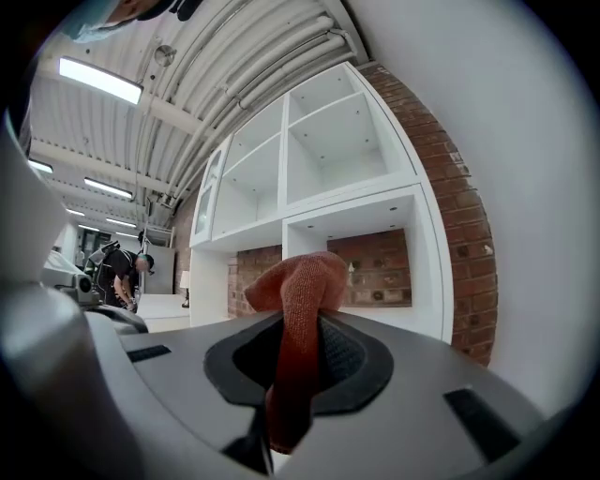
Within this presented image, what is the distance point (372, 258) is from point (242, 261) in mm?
791

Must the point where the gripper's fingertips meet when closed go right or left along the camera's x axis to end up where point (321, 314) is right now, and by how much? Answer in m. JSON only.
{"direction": "right", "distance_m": 0.022}

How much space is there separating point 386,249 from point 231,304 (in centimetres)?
103.2

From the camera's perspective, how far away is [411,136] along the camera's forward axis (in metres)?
0.46

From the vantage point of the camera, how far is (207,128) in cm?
115.7

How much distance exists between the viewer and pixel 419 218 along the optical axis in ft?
0.63

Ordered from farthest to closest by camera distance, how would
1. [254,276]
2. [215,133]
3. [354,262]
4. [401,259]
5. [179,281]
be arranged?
[179,281] → [215,133] → [254,276] → [354,262] → [401,259]

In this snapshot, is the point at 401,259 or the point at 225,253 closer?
the point at 401,259

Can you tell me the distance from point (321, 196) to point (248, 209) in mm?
571

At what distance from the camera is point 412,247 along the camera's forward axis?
0.28m

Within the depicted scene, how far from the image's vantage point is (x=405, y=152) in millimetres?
201

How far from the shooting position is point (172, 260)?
2035mm

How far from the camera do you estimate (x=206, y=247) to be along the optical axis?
2.318 feet

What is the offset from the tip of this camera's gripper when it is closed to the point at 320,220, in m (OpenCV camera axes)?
(0.048, -0.091, 0.199)

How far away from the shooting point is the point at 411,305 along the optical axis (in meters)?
0.38

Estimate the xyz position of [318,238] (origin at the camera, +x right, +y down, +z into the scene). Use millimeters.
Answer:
(54, 1, 447)

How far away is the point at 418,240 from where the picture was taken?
0.719 ft

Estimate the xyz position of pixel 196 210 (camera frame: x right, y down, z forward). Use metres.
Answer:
(-0.630, -0.167, 0.732)

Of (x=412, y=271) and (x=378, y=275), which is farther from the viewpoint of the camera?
(x=378, y=275)

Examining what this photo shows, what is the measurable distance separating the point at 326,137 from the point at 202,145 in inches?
68.73

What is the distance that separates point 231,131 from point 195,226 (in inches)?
49.58

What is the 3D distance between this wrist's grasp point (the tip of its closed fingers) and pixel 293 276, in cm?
2.3

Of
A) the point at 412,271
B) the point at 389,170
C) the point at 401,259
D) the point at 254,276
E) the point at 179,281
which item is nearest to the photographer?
the point at 412,271

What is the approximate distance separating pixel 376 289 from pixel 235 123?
1.85 metres

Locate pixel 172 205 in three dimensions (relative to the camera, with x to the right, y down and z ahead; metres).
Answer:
(-2.911, -0.735, 2.527)

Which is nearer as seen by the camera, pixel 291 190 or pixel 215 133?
pixel 291 190

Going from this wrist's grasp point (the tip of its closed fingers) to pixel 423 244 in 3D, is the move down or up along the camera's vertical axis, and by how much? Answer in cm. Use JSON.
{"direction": "up", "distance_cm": 4.3}
